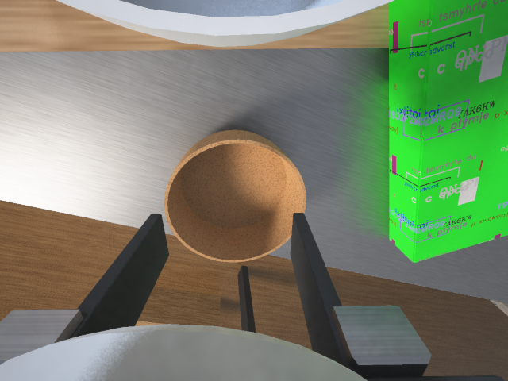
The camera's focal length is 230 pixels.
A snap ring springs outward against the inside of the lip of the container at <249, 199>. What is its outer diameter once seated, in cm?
8.2 cm
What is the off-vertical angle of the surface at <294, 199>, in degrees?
3°
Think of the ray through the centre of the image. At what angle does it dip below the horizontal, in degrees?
62°
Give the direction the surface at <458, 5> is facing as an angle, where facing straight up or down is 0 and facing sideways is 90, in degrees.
0°
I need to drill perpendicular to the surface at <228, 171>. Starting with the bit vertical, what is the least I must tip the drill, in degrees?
0°
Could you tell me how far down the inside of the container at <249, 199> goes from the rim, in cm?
3.4 cm
